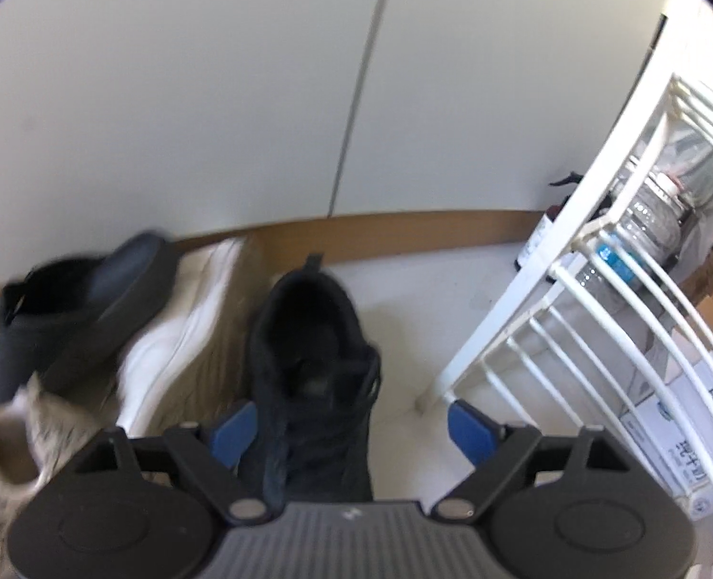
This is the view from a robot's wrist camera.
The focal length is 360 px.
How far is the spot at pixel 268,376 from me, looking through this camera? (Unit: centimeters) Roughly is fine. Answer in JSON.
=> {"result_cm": 25}
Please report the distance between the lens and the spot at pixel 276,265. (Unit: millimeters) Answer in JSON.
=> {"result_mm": 403}
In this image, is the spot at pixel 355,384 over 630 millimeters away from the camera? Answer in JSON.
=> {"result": false}
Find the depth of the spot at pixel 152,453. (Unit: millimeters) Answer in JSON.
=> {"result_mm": 76}
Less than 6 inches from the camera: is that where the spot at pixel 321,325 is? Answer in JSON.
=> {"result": false}
